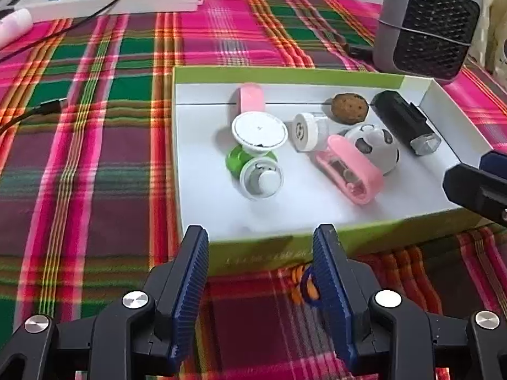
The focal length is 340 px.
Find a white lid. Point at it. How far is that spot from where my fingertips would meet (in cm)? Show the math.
Where the fingertips would meet: at (259, 235), depth ≈ 13.1 cm
White lid: at (261, 133), depth ≈ 20.1 cm
Ahead = object depth - fingertip depth = 20.1 - 13.1 = 7.0 cm
Right of the fingertips ≈ 0.1 cm
Down from the fingertips ≈ -4.3 cm
Straight-line distance = sqrt(ahead^2 + right^2 + down^2) = sqrt(7.0^2 + 0.1^2 + (-4.3)^2) = 8.2 cm
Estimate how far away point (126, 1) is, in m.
0.374
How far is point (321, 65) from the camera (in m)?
0.340
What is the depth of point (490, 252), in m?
0.195
